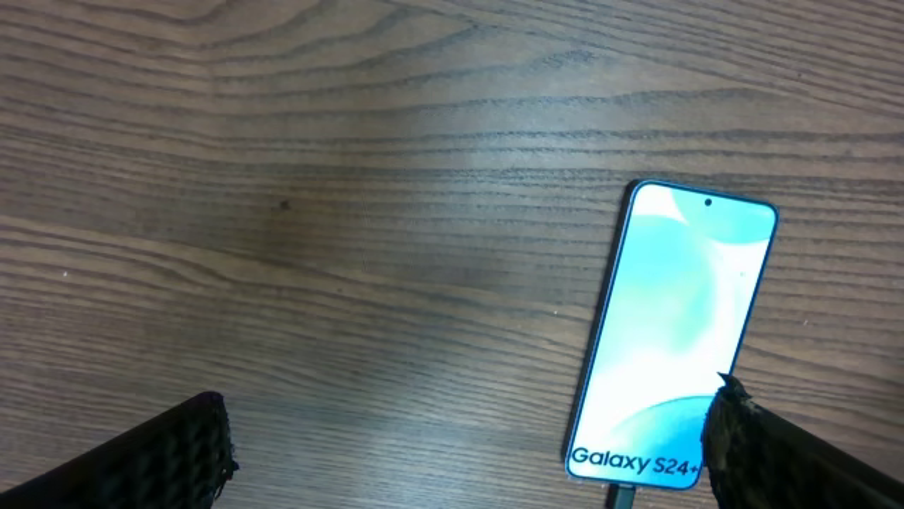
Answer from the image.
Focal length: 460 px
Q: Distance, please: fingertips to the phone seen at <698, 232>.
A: 6.9 inches.
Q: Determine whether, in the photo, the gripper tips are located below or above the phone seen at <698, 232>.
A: Below.
